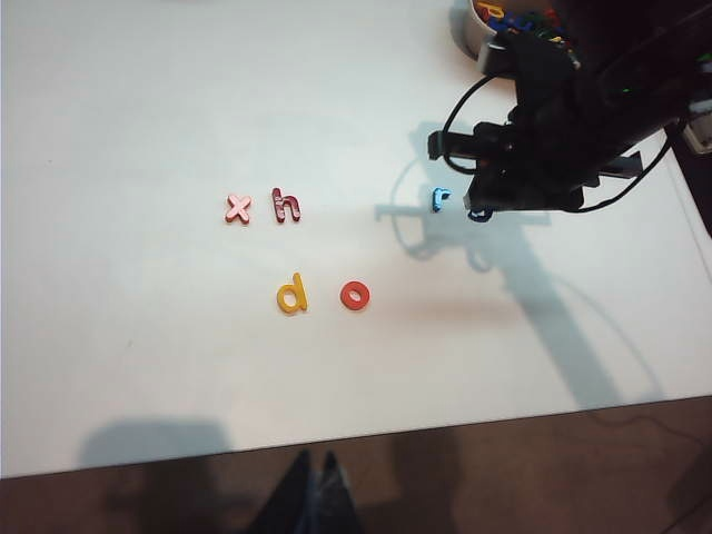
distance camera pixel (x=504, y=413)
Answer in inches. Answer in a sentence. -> The range from the camera to pixel (x=504, y=413) is 16.9 in.
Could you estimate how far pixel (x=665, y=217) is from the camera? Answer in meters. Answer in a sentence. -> The z-distance from the camera to pixel (x=665, y=217) is 0.562 m.
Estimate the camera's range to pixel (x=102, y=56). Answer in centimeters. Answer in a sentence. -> The depth of pixel (x=102, y=56) is 45.8 cm.
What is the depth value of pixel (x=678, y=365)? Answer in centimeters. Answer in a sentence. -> Measured from the camera, pixel (x=678, y=365) is 49.2 cm away.
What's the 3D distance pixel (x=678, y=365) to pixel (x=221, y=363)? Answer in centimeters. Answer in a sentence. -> Pixel (x=221, y=363) lies at a distance from pixel (x=678, y=365) of about 42.6 cm.
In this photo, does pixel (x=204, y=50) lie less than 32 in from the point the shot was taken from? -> Yes
